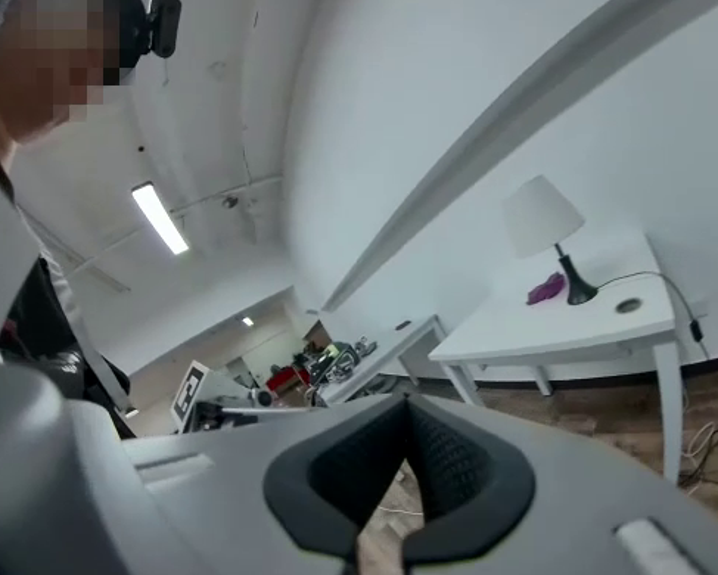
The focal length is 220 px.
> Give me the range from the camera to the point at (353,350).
I'd estimate 5.5ft.
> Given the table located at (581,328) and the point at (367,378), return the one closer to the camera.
The table located at (581,328) is nearer.
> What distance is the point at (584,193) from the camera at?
I'd say 1.7ft.
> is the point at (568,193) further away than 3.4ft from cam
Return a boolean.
false
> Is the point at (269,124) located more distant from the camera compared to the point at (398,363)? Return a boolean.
false
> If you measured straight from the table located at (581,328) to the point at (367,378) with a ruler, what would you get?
Roughly 3.9ft.
